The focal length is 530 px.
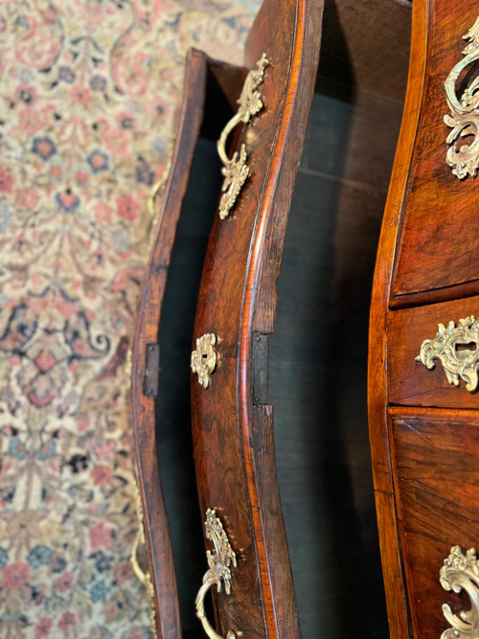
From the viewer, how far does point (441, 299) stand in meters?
0.56

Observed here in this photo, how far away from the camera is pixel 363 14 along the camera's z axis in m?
0.93

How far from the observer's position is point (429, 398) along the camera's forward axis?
55 cm

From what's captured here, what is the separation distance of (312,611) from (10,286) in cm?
95

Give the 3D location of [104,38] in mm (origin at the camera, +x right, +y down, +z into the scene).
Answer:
(-350, -729, 1368)

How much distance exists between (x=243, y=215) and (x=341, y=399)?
47cm

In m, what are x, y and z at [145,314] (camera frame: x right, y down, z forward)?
(-0.17, -0.01, 0.94)

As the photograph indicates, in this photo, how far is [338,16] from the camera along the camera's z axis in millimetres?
926

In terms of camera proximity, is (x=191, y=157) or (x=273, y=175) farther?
(x=191, y=157)

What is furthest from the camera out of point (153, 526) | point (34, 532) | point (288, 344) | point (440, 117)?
point (34, 532)

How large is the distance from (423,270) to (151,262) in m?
0.50

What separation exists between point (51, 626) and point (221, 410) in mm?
869

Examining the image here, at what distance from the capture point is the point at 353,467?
1012 mm

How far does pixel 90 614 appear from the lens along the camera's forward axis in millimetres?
1240

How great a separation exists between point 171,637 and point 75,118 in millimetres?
1169

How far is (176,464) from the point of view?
102 centimetres

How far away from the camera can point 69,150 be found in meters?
1.32

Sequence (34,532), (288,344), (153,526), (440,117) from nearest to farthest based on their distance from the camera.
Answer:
(440,117) < (153,526) < (288,344) < (34,532)

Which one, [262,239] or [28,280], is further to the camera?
[28,280]

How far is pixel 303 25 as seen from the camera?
0.70 m

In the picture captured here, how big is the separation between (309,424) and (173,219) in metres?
0.46

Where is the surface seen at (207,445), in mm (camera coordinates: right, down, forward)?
(-47, 187, 778)
